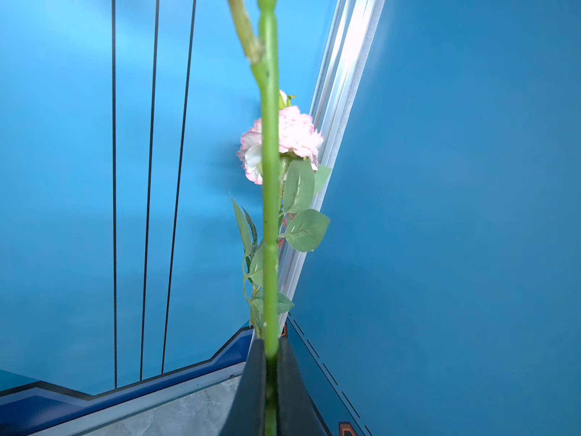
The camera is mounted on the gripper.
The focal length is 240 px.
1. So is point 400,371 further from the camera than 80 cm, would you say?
No.
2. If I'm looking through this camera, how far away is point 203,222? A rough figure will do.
It's 36 cm away.
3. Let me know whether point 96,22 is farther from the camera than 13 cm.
Yes.
